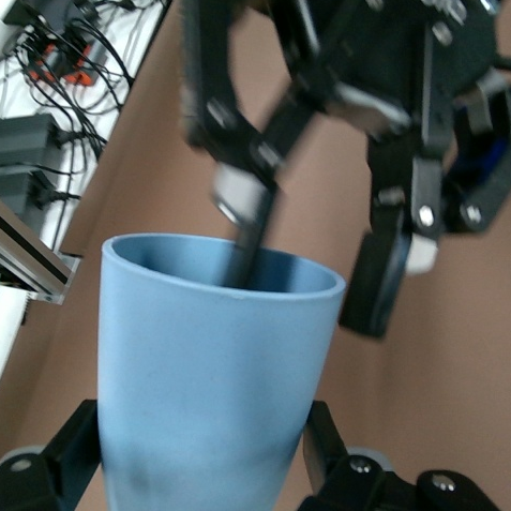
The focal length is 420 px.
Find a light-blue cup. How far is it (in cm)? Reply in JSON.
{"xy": [211, 366], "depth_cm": 10.4}
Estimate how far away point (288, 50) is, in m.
0.153
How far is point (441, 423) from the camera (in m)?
0.448
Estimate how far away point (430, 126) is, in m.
0.141
